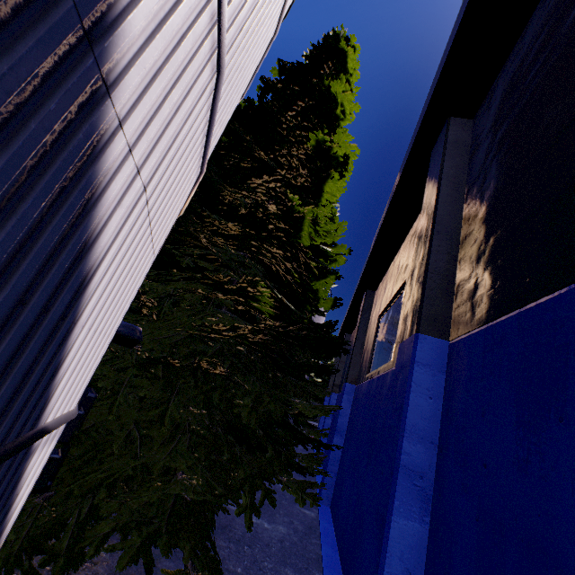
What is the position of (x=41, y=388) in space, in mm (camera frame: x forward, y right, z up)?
(1739, -1487, -611)

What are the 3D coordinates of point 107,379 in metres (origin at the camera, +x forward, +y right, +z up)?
(5.19, -3.25, -1.66)

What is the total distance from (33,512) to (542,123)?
8.16 m

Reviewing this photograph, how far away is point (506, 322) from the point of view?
123 inches

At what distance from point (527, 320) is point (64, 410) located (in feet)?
14.1

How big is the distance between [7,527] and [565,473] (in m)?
4.26

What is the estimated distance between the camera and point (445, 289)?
4.78 m

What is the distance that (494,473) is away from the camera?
2.69 m

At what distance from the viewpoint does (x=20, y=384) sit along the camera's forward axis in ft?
4.82

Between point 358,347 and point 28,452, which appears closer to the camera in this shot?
point 28,452

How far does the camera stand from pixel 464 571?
2.75 meters

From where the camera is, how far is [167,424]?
16.2ft

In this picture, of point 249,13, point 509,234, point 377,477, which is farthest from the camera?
point 377,477

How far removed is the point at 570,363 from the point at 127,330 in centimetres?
507

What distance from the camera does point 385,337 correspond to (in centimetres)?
1014

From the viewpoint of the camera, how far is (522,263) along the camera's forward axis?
310 centimetres

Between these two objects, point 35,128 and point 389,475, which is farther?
point 389,475

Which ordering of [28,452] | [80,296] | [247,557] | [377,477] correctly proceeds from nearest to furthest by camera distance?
[80,296] → [28,452] → [377,477] → [247,557]

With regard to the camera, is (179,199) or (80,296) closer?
(80,296)

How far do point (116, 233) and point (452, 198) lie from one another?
225 inches

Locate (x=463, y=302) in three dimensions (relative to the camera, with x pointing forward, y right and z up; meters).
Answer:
(4.32, 2.64, -0.22)

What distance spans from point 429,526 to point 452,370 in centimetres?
197

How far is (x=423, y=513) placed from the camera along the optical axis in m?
3.67
